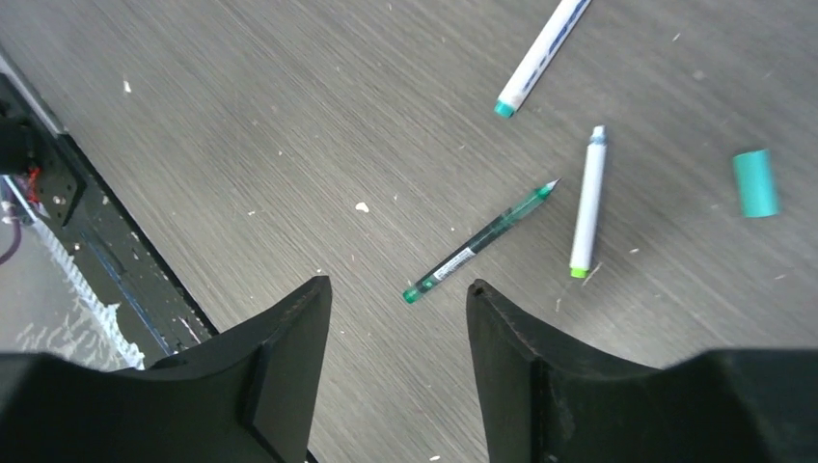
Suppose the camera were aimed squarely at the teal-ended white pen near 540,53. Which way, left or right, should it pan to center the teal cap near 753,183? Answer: right
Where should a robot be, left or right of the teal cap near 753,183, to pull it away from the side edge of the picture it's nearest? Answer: left
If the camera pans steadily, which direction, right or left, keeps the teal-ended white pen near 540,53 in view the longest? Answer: right
